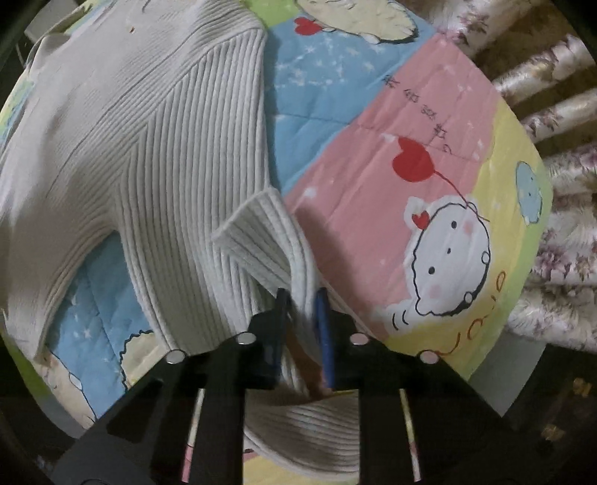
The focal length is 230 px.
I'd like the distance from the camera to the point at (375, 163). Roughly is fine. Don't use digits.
one hundred fifty-one millimetres

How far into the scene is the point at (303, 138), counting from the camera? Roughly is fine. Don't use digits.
one hundred forty-six millimetres

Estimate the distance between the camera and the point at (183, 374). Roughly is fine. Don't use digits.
fifty-eight millimetres

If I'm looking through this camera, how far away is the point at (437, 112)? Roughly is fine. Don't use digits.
one hundred fifty-eight millimetres

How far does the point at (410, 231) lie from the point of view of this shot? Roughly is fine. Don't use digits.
one hundred fifty-three millimetres

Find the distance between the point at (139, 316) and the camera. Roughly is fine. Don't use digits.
one hundred thirty-one millimetres

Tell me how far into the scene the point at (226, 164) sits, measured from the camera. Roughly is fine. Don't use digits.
one hundred thirty-seven millimetres

